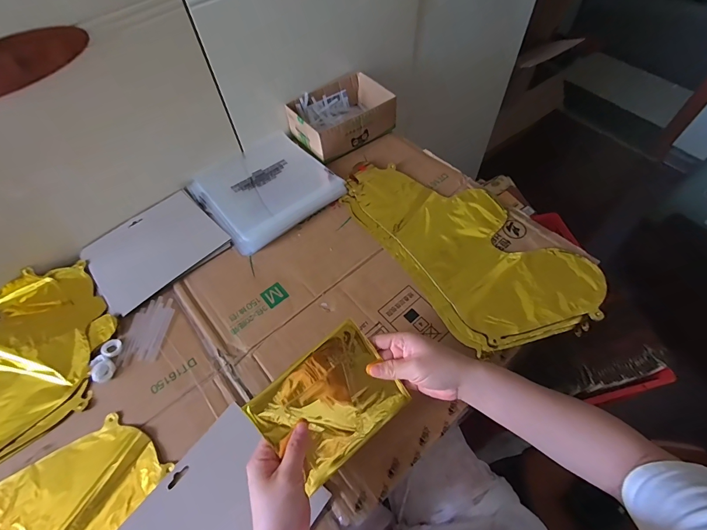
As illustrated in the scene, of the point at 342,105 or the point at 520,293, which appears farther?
the point at 342,105

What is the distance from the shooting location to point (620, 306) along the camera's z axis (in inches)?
30.32

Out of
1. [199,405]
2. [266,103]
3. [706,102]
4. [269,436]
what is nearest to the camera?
[269,436]

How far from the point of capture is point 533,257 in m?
0.560

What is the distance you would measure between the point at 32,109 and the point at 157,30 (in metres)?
0.218

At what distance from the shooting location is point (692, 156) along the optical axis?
6.219ft

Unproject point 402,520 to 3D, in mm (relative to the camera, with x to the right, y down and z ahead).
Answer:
(77, 406, 559)

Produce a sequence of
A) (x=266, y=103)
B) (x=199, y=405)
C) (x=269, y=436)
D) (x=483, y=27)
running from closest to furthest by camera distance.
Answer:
(x=269, y=436) → (x=199, y=405) → (x=266, y=103) → (x=483, y=27)

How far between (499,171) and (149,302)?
84.74 inches

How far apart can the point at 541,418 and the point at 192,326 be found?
468 mm

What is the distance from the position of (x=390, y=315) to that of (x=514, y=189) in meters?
0.795

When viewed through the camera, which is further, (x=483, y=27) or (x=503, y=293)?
(x=483, y=27)

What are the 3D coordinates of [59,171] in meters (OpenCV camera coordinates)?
(-0.463, -0.146, 0.553)

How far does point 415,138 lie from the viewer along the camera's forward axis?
94.4 cm

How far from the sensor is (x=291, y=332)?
0.505 metres

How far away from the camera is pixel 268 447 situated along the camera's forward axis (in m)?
0.354

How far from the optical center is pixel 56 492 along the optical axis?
0.409 meters

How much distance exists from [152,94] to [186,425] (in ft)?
1.749

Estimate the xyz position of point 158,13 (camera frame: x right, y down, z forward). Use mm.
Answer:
(-303, -391, 547)

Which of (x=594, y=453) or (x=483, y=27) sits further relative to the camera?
(x=483, y=27)

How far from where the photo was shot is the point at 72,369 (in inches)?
19.00

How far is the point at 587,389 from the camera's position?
2.288ft

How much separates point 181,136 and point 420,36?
575 millimetres
